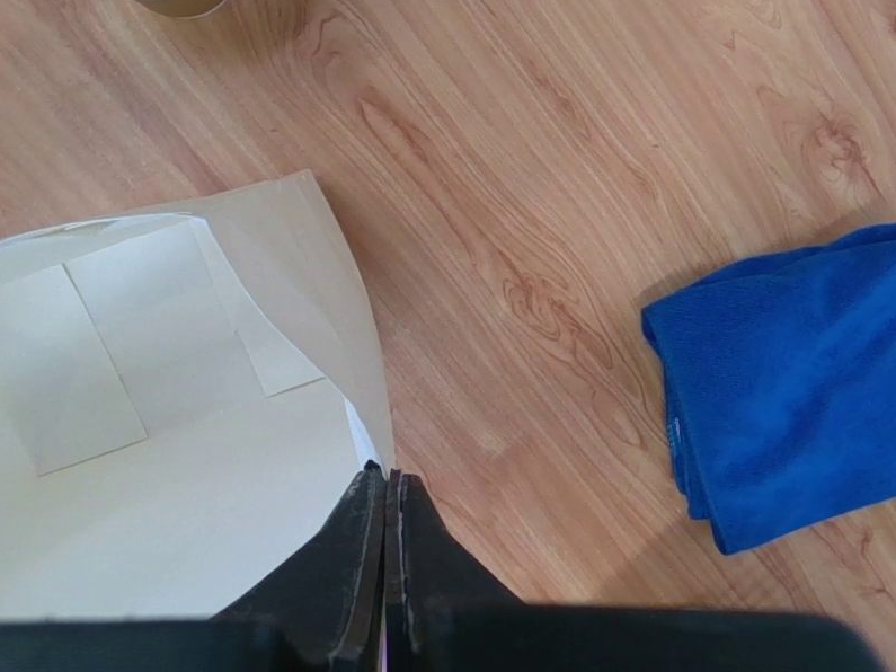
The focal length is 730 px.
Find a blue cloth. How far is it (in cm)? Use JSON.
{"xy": [787, 337], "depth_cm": 39.3}
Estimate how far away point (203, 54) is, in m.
0.378
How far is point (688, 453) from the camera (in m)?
0.422
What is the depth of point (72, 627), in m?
0.034
